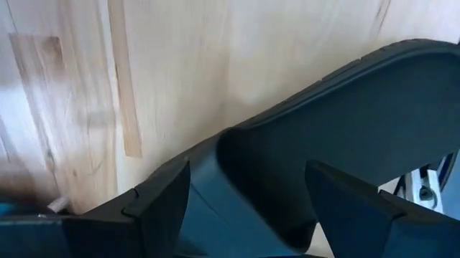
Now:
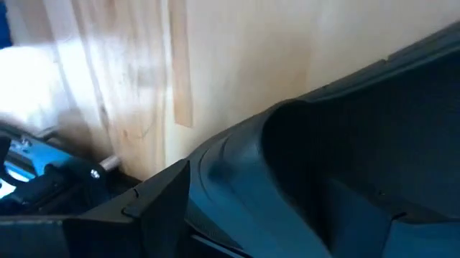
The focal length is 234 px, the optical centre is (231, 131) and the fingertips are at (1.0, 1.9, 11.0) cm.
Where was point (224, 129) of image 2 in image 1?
[174, 156]
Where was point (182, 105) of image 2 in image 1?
[132, 139]
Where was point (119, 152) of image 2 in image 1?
[68, 192]
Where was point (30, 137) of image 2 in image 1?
out of view
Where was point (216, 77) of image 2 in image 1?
[159, 111]
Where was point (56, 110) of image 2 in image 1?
out of view
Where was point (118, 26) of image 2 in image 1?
[66, 79]
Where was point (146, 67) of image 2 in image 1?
[96, 111]
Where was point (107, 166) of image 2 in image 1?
[56, 208]
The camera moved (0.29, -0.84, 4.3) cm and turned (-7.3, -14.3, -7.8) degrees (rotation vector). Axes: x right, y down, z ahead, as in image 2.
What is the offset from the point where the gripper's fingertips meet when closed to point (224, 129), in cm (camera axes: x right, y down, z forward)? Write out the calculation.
Match in image 1: (174, 156)
Lens distortion: small
With the camera's turn undone = (174, 156) rotated by (7.3, 14.3, 7.8) degrees = (233, 122)
Disparity in x = 233 - 224 = 9 px, too small to triangulate
Depth by eye ~ 16.0 cm
Right of the camera = (x - centre x) * depth / focal length = (224 - 231) * 16.0 / 234 = -0.5 cm
Down from the camera = (y - centre y) * depth / focal length = (129 - 131) * 16.0 / 234 = -0.1 cm
Offset = (right, down, depth) - fingertips = (-0.5, -0.1, 16.0) - (1.0, 1.9, 11.0) = (-1.5, -2.0, 5.0) cm
Would the fingertips close on that exact spot? no
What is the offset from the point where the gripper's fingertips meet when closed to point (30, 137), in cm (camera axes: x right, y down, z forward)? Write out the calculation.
Match in image 1: out of view, so can't triangulate
Depth by eye ~ 24.9 cm
Right of the camera ~ -21.8 cm
Down from the camera ~ 0.7 cm
Offset = (right, down, depth) - fingertips = (-21.8, 0.7, 24.9) - (1.0, 1.9, 11.0) = (-22.8, -1.2, 13.9) cm
Would the fingertips close on that exact spot? no
